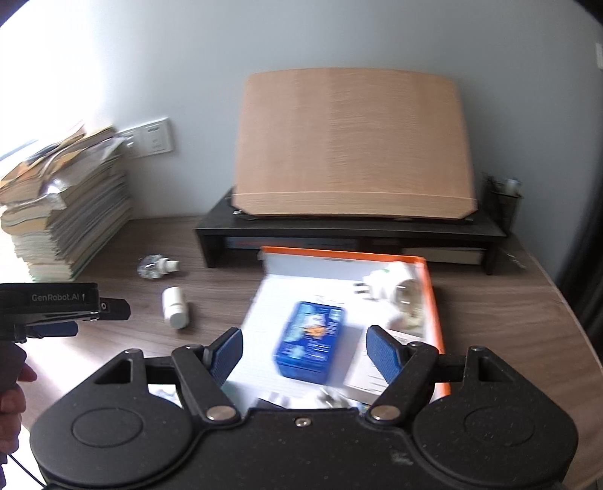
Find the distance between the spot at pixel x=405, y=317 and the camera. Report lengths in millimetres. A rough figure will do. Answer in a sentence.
I'd say 294 millimetres.

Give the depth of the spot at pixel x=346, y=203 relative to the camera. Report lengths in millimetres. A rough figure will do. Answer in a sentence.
The depth is 395 millimetres.

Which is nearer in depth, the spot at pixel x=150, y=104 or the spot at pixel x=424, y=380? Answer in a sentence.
It's the spot at pixel x=424, y=380.

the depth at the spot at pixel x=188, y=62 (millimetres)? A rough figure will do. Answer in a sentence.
The depth is 444 millimetres.

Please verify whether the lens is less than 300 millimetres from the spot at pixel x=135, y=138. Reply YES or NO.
NO.

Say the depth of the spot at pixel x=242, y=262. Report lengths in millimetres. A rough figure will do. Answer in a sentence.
The spot at pixel x=242, y=262 sits about 467 millimetres away.

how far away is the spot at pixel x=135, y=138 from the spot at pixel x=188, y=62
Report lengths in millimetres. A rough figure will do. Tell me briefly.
About 229 millimetres apart.

